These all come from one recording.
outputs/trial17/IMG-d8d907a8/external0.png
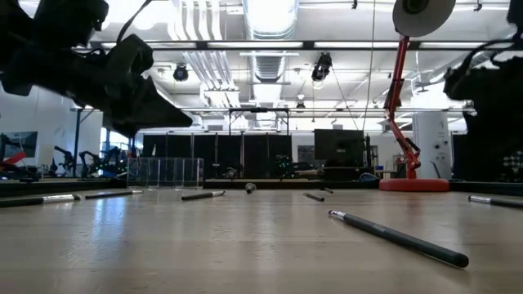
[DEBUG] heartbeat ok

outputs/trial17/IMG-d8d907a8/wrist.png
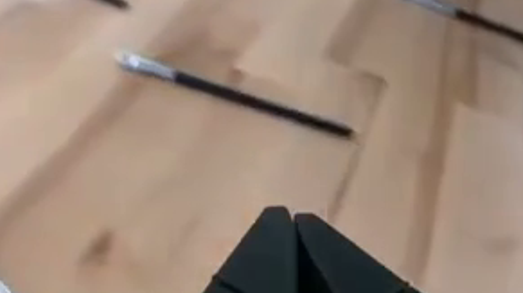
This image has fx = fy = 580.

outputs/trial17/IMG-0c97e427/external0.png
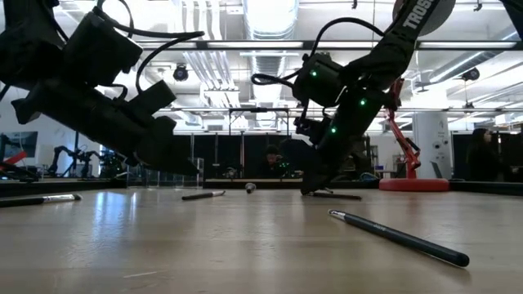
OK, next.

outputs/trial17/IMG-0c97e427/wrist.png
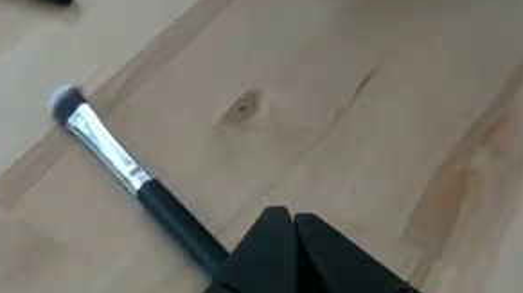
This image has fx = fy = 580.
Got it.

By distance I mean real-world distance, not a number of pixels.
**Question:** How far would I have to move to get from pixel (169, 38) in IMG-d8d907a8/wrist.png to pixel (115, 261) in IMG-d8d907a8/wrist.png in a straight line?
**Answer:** 6.9 inches

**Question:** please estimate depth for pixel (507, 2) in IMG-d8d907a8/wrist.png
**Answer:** 19.6 inches

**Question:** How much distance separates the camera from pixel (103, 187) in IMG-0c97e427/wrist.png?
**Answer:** 6.5 inches

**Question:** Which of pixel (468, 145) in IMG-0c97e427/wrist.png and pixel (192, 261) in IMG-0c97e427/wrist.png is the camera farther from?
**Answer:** pixel (468, 145) in IMG-0c97e427/wrist.png

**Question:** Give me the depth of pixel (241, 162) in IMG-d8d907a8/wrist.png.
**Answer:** 11.3 inches

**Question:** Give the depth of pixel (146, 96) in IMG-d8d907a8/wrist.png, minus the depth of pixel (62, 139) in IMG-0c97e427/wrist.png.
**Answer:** 5.4 inches

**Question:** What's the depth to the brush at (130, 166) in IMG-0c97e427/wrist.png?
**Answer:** 6.5 inches

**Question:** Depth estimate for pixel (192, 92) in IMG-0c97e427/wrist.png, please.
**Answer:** 7.5 inches

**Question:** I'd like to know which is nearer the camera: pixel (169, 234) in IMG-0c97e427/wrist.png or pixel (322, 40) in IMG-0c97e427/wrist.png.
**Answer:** pixel (169, 234) in IMG-0c97e427/wrist.png

